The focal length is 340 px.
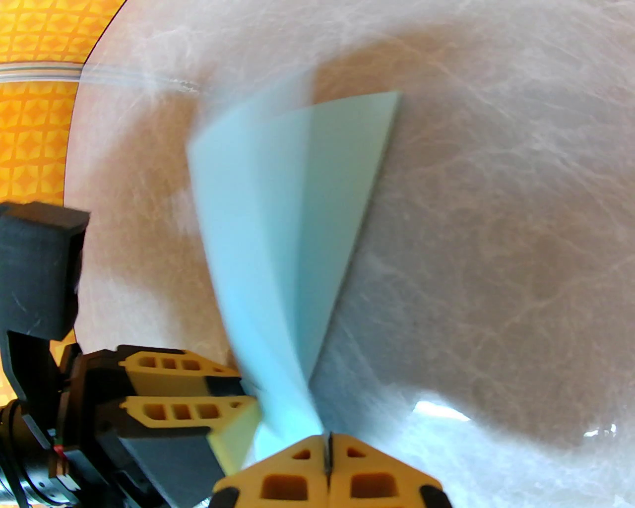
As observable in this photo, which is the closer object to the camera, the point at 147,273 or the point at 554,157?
the point at 554,157

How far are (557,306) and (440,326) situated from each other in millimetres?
39

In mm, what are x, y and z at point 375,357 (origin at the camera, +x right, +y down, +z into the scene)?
(19, 31, 117)

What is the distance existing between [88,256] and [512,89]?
44.8 centimetres

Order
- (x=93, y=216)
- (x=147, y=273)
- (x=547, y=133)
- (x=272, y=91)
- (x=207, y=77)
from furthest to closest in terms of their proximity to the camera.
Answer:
(x=93, y=216) > (x=147, y=273) > (x=207, y=77) > (x=272, y=91) > (x=547, y=133)

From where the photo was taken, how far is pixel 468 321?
3.74 inches

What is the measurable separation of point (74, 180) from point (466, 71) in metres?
0.54

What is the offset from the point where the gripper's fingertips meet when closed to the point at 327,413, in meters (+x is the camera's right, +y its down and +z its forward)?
(0.000, 0.012, 0.044)

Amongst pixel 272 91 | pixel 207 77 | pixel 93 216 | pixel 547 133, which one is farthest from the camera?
pixel 93 216

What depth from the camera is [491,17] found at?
72mm

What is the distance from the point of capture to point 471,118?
86 mm

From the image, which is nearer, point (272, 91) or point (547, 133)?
point (547, 133)

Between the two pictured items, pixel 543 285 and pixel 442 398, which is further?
pixel 442 398

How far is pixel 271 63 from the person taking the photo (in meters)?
0.13

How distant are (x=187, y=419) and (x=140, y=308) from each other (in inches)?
6.34

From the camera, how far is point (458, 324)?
97mm

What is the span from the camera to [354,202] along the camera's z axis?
0.11 metres

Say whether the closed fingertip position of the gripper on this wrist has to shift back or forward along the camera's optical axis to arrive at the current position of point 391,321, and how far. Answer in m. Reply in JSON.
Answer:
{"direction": "forward", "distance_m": 0.021}

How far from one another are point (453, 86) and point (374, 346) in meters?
0.09

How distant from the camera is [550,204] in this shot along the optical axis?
7.6cm

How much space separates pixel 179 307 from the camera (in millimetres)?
197

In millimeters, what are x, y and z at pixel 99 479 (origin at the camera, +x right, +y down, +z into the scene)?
(-86, 80, 84)

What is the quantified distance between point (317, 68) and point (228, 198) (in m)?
0.07

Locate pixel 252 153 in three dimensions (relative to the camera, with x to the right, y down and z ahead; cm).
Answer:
(-3.1, -5.3, 14.0)

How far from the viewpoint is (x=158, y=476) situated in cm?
10.1

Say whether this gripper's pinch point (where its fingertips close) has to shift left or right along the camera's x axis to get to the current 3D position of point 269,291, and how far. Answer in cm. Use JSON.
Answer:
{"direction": "left", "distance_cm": 2.4}

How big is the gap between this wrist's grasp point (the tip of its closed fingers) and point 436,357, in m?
0.04
